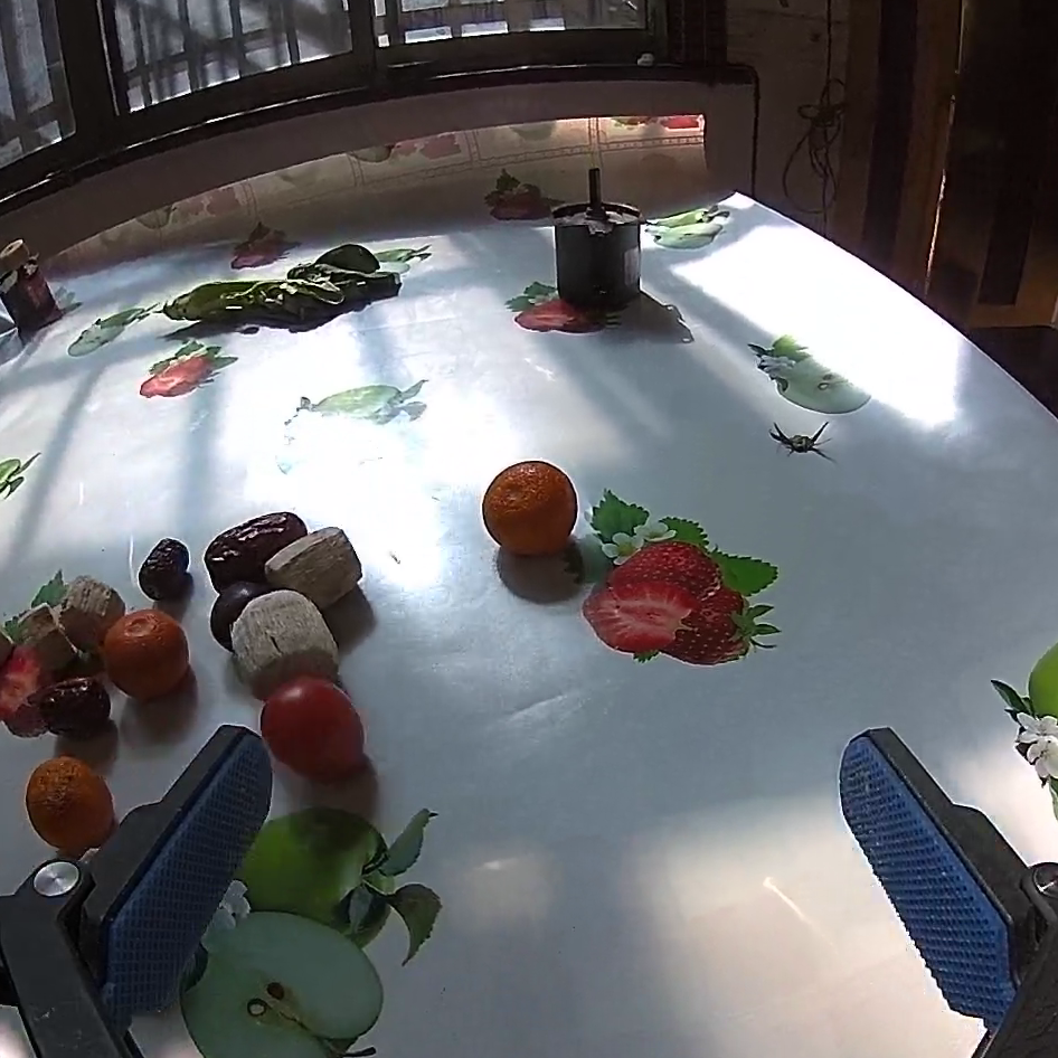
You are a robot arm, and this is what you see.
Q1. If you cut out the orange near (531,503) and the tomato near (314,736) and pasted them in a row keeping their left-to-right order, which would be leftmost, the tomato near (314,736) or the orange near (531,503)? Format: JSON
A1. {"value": "the tomato"}

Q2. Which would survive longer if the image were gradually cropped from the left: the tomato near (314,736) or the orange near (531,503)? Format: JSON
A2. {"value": "the orange"}

